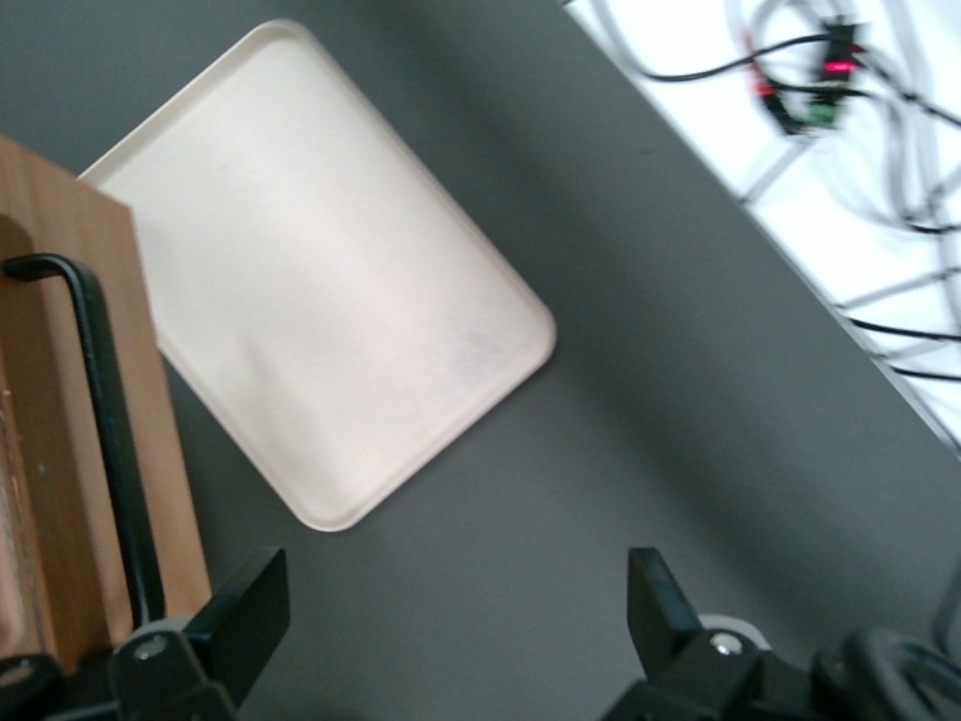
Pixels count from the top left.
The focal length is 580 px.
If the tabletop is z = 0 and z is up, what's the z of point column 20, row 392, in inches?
roughly 11.0 in
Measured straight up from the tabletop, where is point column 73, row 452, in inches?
roughly 10.4 in
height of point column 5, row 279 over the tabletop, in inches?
roughly 10.7 in
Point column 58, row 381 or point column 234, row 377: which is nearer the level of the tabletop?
point column 234, row 377
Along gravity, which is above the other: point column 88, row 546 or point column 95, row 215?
point column 88, row 546
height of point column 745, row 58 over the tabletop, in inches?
roughly 0.0 in
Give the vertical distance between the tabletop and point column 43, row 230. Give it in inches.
roughly 9.5 in
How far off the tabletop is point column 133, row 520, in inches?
roughly 10.3 in
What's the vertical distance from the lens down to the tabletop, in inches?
roughly 19.7 in
